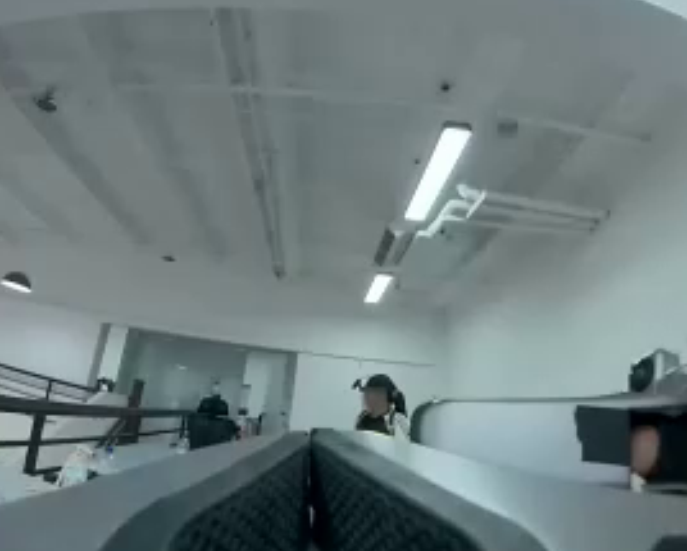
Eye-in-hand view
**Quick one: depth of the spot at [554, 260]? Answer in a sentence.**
Measured from the camera, the spot at [554, 260] is 3.67 meters away.

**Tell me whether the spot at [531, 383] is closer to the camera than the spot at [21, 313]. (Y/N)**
Y

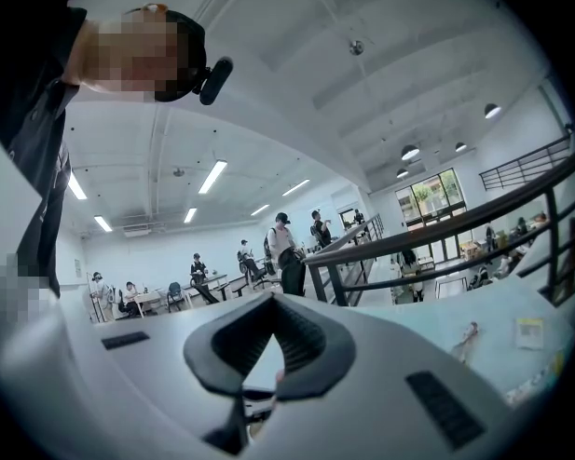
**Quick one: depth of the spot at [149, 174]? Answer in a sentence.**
Measured from the camera, the spot at [149, 174] is 2.08 meters away.

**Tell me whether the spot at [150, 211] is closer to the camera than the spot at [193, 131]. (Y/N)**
N

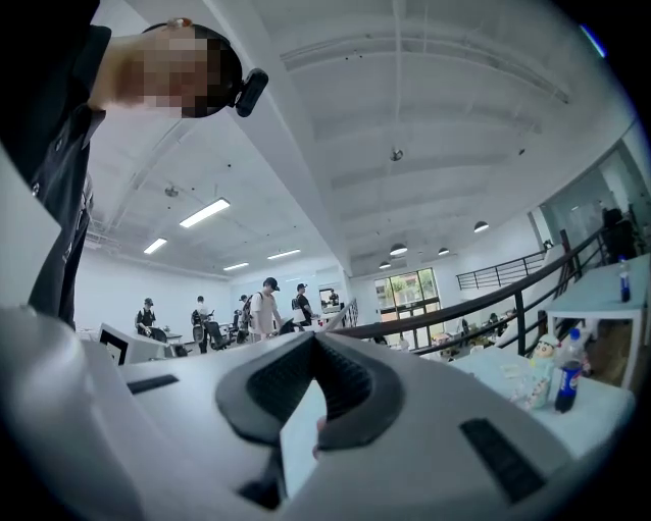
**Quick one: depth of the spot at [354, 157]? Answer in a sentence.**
Measured from the camera, the spot at [354, 157] is 2.61 meters away.

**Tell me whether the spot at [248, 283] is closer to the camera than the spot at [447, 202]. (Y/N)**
N

